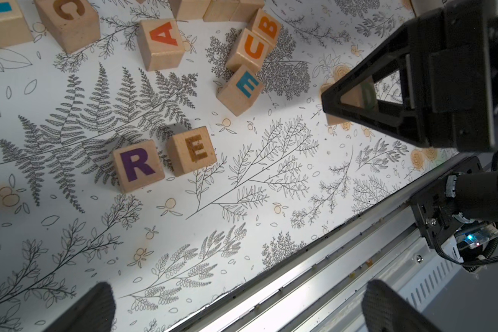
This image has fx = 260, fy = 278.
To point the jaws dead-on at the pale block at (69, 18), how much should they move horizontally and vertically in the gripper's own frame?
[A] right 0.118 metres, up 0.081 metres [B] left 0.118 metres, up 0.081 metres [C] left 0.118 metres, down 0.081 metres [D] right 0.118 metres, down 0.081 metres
[B]
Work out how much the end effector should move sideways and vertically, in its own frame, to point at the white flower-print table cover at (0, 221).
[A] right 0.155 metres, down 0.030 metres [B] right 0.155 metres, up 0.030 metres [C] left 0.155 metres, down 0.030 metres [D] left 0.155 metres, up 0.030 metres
[C]
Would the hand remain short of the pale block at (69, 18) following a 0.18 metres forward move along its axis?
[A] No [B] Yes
[A]
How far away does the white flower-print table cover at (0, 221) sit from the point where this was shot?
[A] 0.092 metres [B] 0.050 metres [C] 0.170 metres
[C]
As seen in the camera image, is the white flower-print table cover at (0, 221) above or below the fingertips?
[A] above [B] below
[A]
